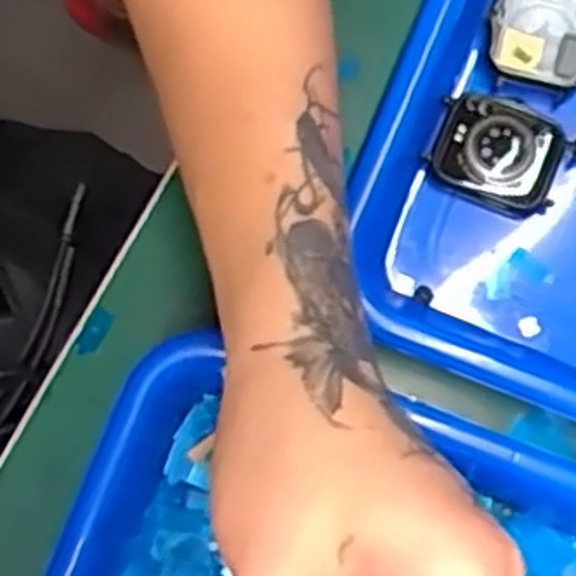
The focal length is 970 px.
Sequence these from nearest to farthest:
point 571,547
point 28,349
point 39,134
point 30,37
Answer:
point 571,547 → point 28,349 → point 39,134 → point 30,37

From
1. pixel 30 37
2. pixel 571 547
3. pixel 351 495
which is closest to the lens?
pixel 351 495

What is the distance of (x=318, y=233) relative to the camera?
0.891ft

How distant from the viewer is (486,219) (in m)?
0.354

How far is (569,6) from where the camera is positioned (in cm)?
35.8

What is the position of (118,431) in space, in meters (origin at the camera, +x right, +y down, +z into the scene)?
(-0.057, 0.048, 0.328)

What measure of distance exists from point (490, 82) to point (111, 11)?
763 mm

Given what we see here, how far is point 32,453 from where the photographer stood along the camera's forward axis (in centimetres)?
33.8

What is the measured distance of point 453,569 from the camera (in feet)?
0.701

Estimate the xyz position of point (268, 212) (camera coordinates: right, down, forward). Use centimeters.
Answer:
(-0.6, -2.1, 27.5)

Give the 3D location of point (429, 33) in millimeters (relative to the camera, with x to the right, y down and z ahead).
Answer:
(53, -95, 365)

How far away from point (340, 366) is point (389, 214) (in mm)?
110

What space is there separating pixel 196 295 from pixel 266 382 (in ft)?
0.370

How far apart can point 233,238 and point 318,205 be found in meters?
0.027

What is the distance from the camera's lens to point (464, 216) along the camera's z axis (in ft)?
1.160

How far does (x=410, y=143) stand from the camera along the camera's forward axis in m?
0.355

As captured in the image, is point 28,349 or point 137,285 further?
point 28,349

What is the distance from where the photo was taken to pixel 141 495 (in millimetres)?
330

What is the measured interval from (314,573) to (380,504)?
2.3 cm

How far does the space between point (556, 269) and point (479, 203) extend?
3.6 centimetres

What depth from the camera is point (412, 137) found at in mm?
355

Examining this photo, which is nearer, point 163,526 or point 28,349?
point 163,526

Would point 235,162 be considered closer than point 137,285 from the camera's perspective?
Yes
